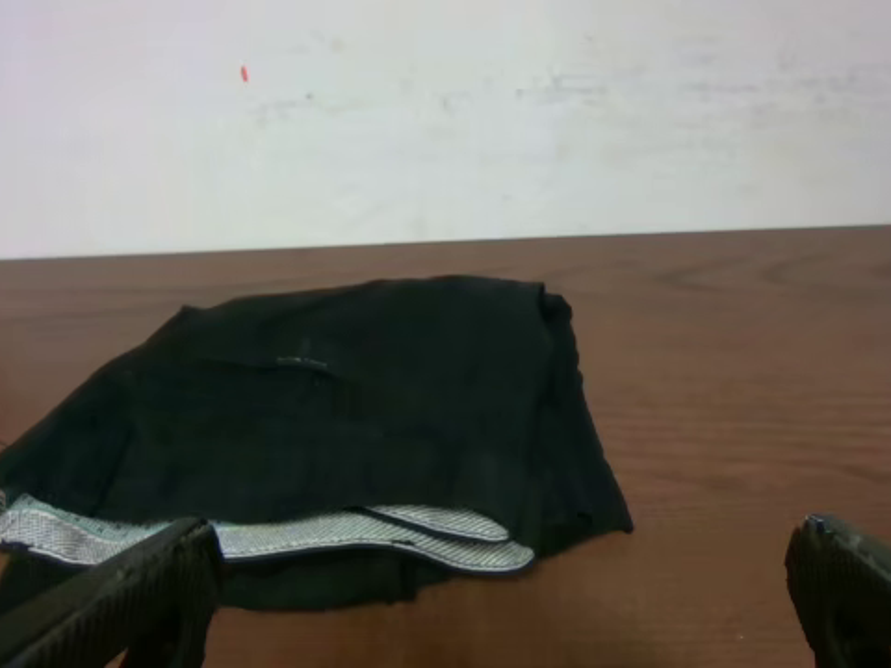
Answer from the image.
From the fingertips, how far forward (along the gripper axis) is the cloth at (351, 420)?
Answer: 173mm
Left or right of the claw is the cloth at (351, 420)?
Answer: Left
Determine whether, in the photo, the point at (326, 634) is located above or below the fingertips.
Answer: Below
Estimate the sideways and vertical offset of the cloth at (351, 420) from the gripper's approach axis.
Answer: 75mm left, then 93mm down
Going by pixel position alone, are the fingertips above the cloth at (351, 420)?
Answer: No
